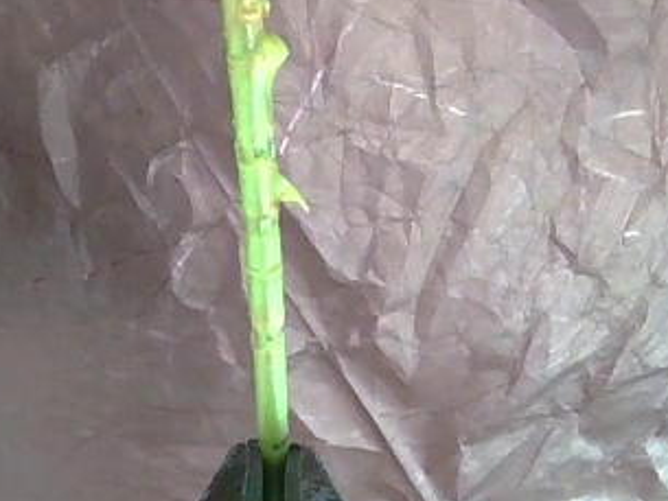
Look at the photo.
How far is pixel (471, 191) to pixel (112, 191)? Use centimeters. They're about 7.0 centimetres apart.
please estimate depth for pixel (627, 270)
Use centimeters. That's 19.2 centimetres.
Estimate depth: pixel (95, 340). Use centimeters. Approximately 17.4 centimetres.
